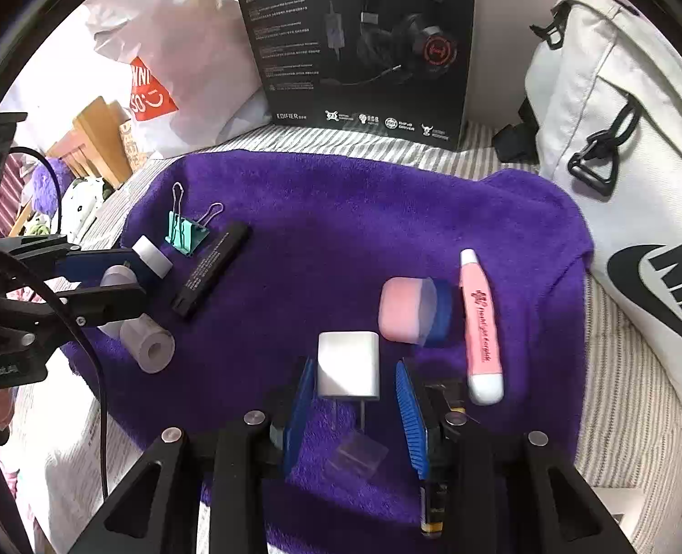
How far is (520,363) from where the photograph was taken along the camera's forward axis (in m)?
0.120

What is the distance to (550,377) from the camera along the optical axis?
0.337ft

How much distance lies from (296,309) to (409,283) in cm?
6.5

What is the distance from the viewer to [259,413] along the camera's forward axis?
0.077 m

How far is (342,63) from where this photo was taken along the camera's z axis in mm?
196

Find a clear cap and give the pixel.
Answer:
[359,452]

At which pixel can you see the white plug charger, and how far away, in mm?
[348, 364], 112 mm

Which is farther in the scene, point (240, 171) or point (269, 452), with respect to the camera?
point (240, 171)

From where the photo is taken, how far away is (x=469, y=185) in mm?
150

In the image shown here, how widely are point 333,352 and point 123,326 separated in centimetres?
14.0

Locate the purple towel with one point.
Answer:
[331,221]

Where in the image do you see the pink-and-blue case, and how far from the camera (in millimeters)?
[413,316], 127 millimeters

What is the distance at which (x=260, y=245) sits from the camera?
18.7cm

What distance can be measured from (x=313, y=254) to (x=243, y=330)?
0.064 metres

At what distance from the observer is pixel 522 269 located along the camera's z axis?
14.2 cm

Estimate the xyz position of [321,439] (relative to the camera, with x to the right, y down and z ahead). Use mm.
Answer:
(-10, 78, 118)

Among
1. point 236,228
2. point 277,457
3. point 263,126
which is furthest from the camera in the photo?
point 263,126

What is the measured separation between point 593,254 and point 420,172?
0.392ft

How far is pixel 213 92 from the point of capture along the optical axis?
22.7 cm

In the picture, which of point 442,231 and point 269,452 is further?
point 442,231

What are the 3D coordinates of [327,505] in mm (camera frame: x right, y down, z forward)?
(-8, 108, 100)
